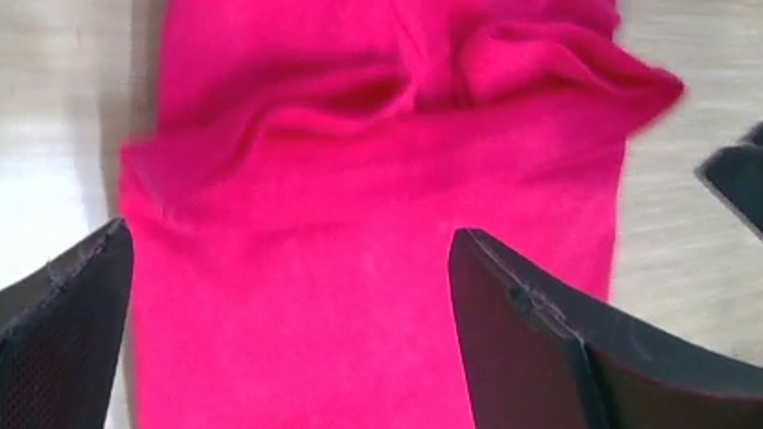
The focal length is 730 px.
Query: how far forward along the gripper's axis is the red cloth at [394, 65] relative to the finger tips
A. 55.6 cm
B. 118.0 cm
C. 26.2 cm
D. 12.4 cm
Result: D
Query: What's the lateral misalignment of the red cloth relative to the jaws?
A. 3.6 cm right
B. 3.6 cm left
Result: A
